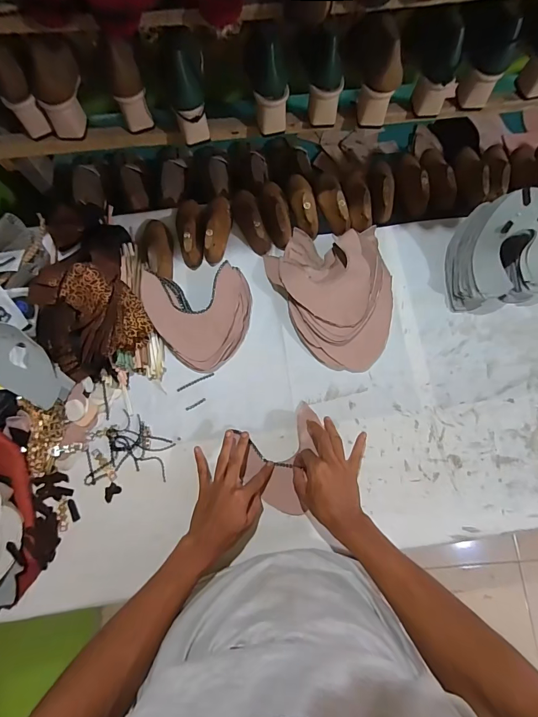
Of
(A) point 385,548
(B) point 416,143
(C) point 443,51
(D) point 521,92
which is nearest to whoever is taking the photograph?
(A) point 385,548

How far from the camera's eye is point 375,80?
0.574 metres

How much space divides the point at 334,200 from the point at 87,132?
0.454 meters

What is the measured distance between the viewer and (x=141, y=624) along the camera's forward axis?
0.393 metres

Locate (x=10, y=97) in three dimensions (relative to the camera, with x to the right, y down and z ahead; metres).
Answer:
(-0.407, -0.411, 0.572)

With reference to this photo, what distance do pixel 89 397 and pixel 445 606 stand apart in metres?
0.595

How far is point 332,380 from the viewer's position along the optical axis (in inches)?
25.52

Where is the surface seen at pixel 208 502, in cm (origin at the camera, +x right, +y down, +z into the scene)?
(-9.0, 21.4, 53.8)

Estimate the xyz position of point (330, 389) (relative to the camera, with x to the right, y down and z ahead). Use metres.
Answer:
(0.109, 0.056, 0.646)

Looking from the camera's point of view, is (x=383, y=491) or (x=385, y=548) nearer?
(x=385, y=548)

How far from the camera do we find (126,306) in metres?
0.629

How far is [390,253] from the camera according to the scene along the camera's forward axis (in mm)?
708

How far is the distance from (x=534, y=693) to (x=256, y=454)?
420mm

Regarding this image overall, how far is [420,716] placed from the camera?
0.267 metres

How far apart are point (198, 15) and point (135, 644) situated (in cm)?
73.8

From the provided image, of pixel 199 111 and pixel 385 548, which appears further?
pixel 199 111

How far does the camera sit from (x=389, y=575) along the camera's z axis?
43.5 centimetres

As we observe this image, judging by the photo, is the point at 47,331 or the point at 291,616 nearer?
the point at 291,616

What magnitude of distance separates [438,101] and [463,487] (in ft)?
2.138

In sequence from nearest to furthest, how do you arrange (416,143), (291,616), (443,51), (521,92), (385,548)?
(291,616), (385,548), (443,51), (521,92), (416,143)

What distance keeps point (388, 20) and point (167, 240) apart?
491mm

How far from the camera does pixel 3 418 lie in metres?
0.605

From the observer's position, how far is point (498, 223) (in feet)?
1.946
